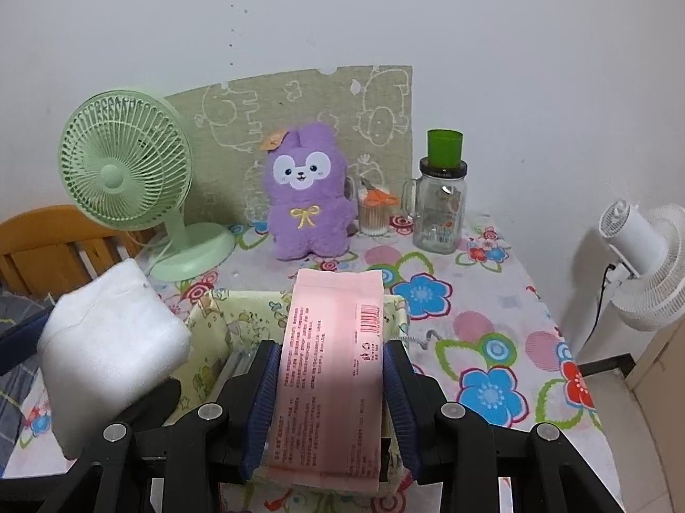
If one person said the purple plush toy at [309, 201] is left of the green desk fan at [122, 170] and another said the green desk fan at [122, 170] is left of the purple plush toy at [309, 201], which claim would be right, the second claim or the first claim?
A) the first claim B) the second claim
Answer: B) the second claim
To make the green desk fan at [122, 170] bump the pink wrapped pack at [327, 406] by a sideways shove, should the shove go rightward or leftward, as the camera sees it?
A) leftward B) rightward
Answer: B) rightward
